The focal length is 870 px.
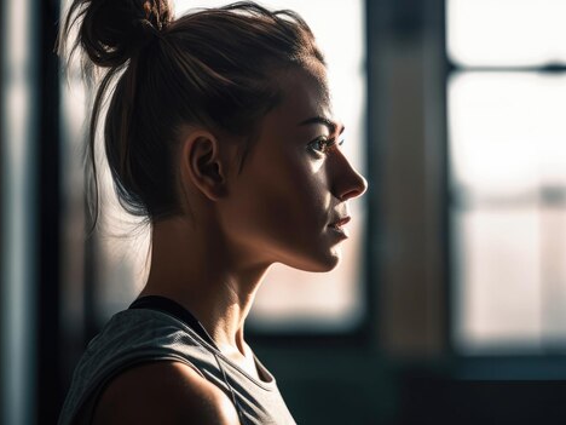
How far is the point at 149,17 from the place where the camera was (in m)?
0.82

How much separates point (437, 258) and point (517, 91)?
81 centimetres

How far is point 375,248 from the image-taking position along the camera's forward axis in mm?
3818

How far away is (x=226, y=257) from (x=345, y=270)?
307 centimetres

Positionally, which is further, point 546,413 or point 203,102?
point 546,413

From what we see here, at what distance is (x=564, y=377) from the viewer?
372 centimetres

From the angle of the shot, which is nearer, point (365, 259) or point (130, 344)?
point (130, 344)

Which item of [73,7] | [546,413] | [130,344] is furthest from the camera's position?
[546,413]

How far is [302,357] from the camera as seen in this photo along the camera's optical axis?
3837 millimetres

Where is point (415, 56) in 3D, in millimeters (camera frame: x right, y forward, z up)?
(581, 3813, 684)

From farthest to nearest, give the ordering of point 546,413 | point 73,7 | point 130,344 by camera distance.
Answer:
1. point 546,413
2. point 73,7
3. point 130,344

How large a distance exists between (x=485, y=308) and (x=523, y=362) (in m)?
0.29

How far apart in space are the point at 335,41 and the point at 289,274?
3.44ft

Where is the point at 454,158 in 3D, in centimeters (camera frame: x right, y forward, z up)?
(75, 381, 24)

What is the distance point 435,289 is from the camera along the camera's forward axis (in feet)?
12.4

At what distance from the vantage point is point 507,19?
12.6 ft

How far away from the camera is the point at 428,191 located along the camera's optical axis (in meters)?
3.79

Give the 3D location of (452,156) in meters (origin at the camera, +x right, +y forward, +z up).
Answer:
(0.75, 3.81, 0.24)

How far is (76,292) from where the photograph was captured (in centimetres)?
393

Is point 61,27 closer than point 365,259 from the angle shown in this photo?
Yes

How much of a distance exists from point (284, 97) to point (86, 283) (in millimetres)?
3335

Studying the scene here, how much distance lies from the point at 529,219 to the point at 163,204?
10.6 feet

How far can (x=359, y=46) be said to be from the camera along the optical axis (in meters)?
3.86
